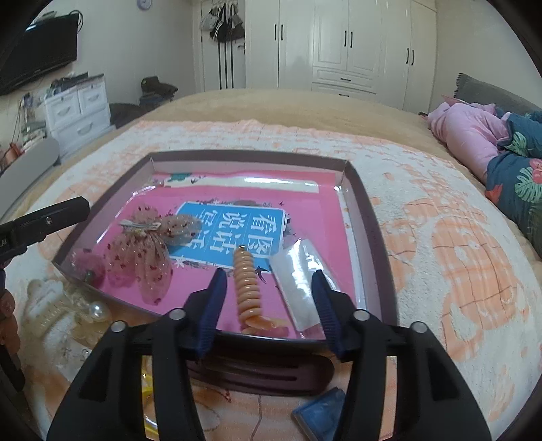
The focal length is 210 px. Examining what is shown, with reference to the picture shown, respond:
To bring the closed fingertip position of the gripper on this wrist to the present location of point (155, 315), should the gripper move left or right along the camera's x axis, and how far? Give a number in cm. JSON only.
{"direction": "left", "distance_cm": 7.0}

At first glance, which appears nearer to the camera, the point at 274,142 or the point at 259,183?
the point at 259,183

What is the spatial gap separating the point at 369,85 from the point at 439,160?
2145 millimetres

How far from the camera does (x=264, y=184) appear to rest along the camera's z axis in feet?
0.893

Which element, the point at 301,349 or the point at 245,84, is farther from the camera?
the point at 245,84

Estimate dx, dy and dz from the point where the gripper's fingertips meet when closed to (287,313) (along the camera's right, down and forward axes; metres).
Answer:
(0.012, 0.030, 0.014)

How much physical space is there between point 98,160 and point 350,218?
0.549 m

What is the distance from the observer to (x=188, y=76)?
238.9cm

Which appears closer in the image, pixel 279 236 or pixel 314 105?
pixel 279 236

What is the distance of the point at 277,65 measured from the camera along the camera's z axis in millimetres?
1932

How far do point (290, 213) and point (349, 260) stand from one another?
83 mm

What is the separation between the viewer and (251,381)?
10.2cm

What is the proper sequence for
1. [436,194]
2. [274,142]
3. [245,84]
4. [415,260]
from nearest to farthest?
[415,260] < [436,194] < [274,142] < [245,84]

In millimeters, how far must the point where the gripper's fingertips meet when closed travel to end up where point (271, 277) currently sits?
40

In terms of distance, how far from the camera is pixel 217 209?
9.08 inches

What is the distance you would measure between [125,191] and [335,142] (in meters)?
0.397

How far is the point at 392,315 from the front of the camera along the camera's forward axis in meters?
0.108

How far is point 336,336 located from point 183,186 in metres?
0.266

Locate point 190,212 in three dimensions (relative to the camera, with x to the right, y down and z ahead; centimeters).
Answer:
(-8.8, -1.2, 22.4)

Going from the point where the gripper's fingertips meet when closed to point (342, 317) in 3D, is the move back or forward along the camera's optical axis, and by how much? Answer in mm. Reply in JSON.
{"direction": "back", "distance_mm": 55}

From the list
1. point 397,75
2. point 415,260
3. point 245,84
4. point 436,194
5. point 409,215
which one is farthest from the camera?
point 245,84

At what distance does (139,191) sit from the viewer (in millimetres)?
263

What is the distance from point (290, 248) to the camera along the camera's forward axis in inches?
6.76

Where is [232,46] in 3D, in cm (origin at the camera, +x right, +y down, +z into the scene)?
(-52.0, -253.7, 216.9)

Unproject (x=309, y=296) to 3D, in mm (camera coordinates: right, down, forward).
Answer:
(29, 52, 140)

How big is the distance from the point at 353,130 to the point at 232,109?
0.435m

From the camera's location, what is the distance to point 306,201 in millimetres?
246
